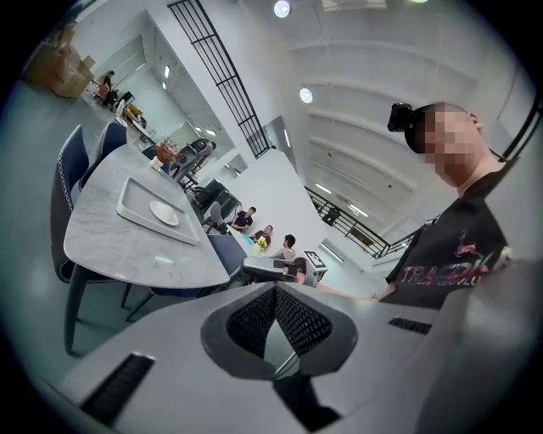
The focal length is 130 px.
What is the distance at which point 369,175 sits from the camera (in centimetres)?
457.3

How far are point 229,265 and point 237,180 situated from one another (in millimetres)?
4023

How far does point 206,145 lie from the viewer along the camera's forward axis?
2.135 m

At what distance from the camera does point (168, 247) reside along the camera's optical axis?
1.267ft

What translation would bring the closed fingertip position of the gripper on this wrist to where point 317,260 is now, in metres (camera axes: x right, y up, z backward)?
(0.094, -0.043, -0.168)

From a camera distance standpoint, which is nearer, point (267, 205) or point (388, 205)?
point (267, 205)

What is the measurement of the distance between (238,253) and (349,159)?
20.043 ft

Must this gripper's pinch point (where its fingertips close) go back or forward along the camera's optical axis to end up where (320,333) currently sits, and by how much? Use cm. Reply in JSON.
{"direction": "back", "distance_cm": 5.3}

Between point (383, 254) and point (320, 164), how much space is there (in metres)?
5.213

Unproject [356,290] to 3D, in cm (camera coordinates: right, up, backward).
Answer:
(291.7, -251.0, -368.4)

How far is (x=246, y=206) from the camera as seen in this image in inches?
149.00

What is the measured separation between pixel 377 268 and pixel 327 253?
1.802 m

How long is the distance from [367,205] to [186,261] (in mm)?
7231

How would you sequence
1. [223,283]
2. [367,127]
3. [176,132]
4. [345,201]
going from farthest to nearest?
[345,201]
[176,132]
[367,127]
[223,283]

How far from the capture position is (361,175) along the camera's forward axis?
4.864 m

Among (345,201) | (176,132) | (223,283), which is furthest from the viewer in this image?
(345,201)

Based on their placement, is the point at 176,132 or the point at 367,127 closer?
the point at 367,127

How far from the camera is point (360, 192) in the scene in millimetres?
5504

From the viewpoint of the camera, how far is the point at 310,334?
6.2cm

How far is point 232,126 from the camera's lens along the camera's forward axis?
143.45 inches

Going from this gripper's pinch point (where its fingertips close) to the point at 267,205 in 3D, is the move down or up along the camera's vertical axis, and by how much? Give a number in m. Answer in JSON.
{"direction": "up", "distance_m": 0.432}

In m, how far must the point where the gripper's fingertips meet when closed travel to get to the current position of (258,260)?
0.125

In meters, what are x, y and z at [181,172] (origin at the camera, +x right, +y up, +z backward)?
(-1.850, 0.934, -2.171)

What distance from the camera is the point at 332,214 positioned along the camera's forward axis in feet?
15.591

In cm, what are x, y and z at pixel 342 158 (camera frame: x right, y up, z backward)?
(316.1, 275.6, -515.8)

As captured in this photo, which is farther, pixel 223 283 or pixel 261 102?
pixel 261 102

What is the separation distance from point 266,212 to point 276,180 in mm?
1112
